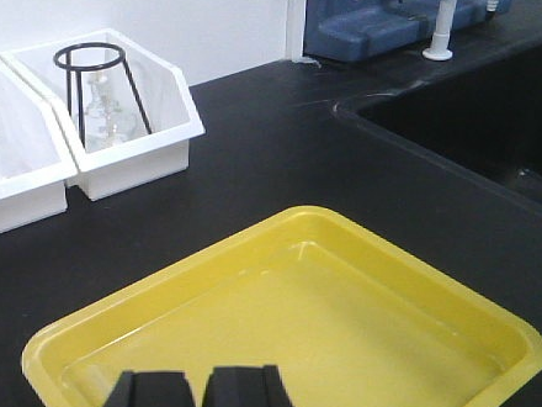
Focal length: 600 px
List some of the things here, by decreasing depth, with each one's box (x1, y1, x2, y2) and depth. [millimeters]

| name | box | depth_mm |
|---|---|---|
| clear plastic bottle | [84, 72, 137, 152] | 735 |
| black metal ring stand | [53, 42, 153, 146] | 720 |
| white plastic bin | [1, 30, 204, 200] | 718 |

